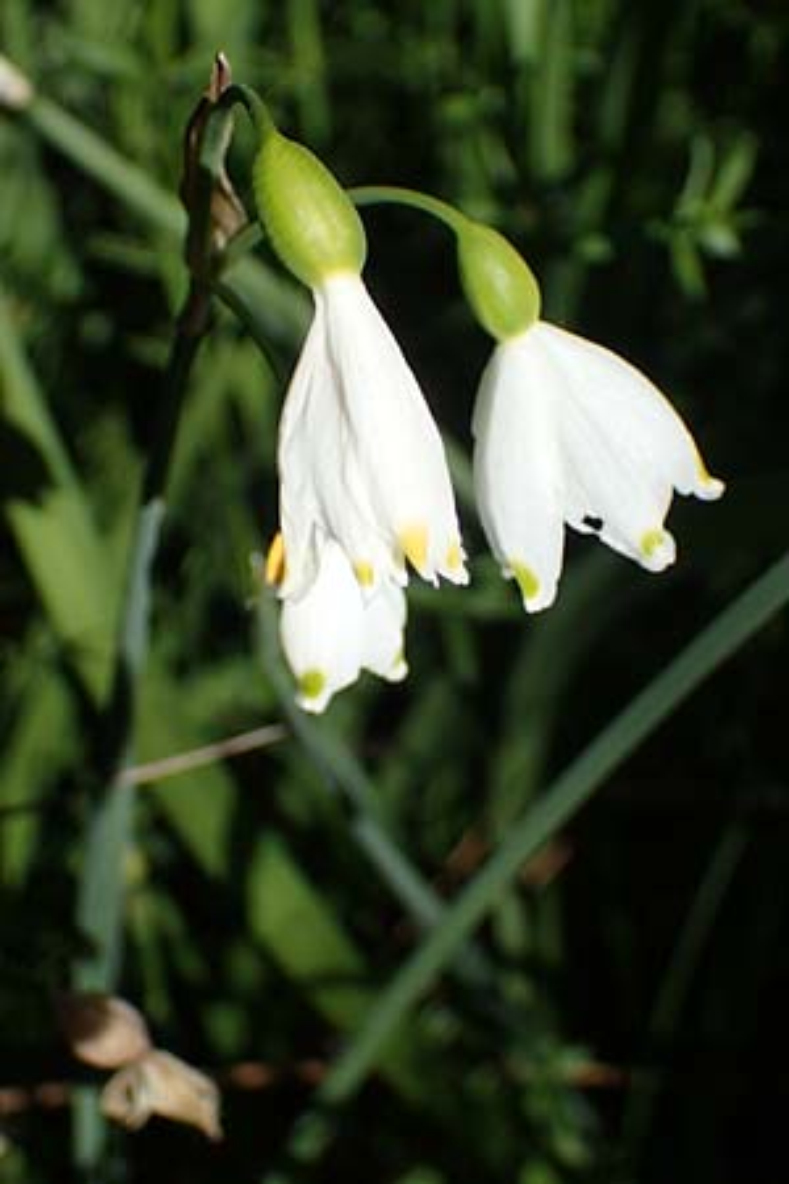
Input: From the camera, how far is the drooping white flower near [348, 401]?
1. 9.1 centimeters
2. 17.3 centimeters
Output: 2.
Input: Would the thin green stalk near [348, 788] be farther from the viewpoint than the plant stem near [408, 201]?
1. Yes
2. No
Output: 1.
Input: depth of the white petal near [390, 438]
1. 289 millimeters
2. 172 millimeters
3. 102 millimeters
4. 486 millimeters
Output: 2.
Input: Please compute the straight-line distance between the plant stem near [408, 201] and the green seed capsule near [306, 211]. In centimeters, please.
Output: 0.8 centimeters.
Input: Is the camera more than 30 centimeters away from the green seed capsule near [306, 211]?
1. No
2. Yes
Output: 1.
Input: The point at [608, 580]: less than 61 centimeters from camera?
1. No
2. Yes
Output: 2.
